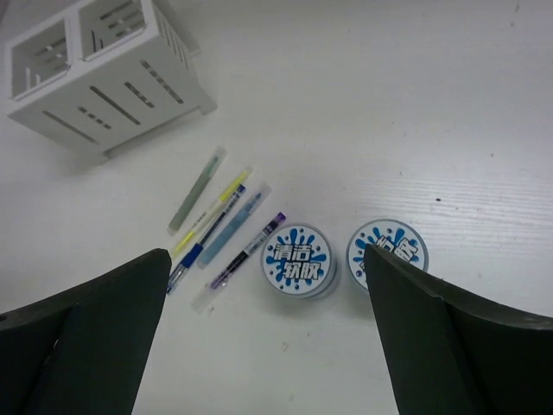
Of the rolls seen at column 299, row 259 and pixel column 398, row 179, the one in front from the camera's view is the rolls seen at column 299, row 259.
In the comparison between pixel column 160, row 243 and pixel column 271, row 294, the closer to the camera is pixel column 271, row 294.
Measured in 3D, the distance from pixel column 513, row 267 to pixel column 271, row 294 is 228 mm.
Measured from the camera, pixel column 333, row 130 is 388 mm away.
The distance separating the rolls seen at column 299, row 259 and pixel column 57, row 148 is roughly 433 mm.
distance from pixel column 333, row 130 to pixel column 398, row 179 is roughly 93 mm
